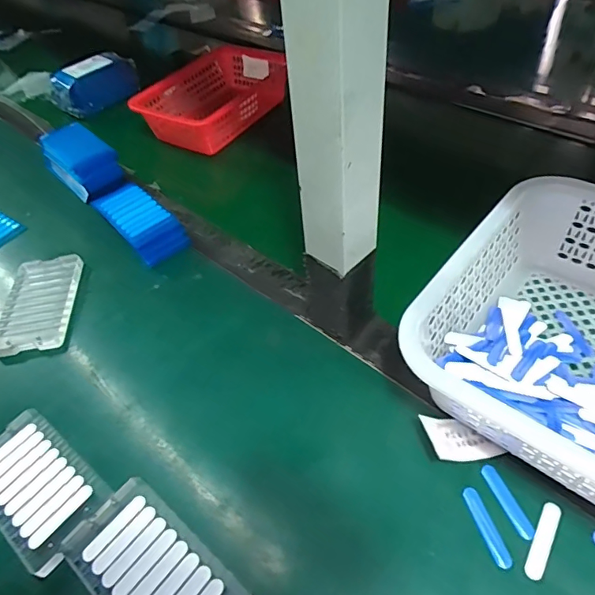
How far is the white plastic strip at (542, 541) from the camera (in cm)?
30.5
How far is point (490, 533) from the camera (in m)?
0.313
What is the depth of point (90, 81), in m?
0.772
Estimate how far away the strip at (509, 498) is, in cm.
32.3
